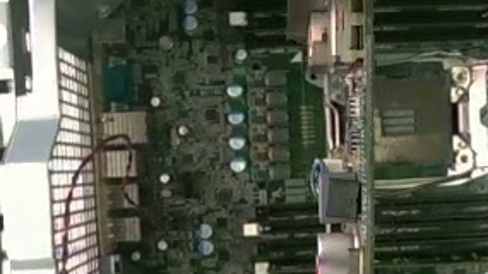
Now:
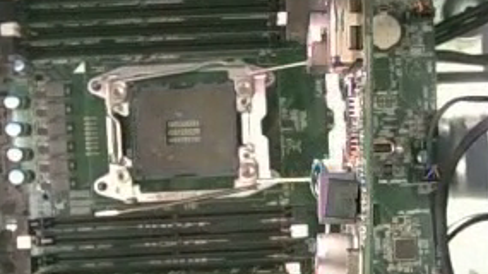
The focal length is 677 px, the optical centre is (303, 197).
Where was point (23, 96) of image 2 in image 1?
[243, 85]
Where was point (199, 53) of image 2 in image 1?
[416, 44]
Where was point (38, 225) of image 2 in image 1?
[261, 212]
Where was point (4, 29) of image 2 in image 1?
[234, 19]
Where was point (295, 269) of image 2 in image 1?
out of view
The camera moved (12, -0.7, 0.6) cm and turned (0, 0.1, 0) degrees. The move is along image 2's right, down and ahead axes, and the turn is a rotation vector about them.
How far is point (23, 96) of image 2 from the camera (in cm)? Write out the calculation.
Same point in image 1: (243, 85)
Lens distortion: small
Without the rotation = (243, 85) rotated by (0, -0.1, 0) degrees = (242, 85)
Shift in x = 242 - 23 = 219 px
Pixels from centre = 242 - 303 = -61 px
Depth = (focal length * move right - pixels from centre * move ahead) / shift = (677 * 12 - (-61) * 0.6) / 219 = (8124 - (-36.6)) / 219 = 8160.6 / 219 = 37.3 cm
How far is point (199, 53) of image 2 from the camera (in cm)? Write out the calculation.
Same point in image 1: (416, 44)
Lens distortion: small
Without the rotation = (416, 44) rotated by (0, -0.1, 0) degrees = (415, 44)
Shift in x = 415 - 199 = 216 px
Pixels from centre = 415 - 303 = 112 px
Depth = (focal length * move right - pixels from centre * move ahead) / shift = (677 * 12 - 112 * 0.6) / 216 = (8124 - 67.2) / 216 = 8056.8 / 216 = 37.3 cm
